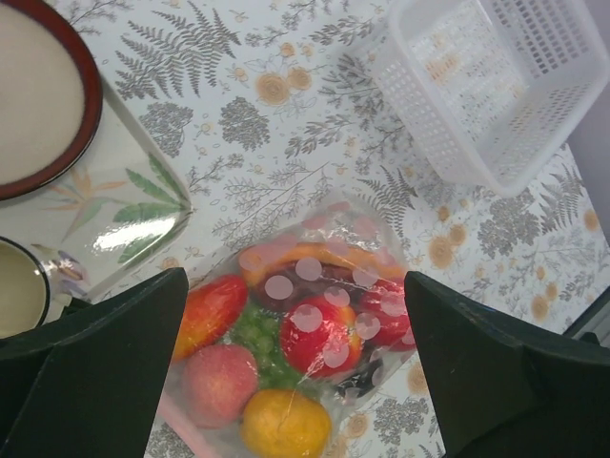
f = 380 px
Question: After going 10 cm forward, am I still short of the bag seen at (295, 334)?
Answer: No.

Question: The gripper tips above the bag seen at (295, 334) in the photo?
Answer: Yes.

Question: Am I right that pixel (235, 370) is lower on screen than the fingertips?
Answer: Yes.

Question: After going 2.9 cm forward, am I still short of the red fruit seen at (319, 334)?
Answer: Yes.

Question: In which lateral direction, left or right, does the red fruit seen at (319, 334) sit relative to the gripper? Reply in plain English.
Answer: To grasp the red fruit seen at (319, 334), the jaws have to slide right.

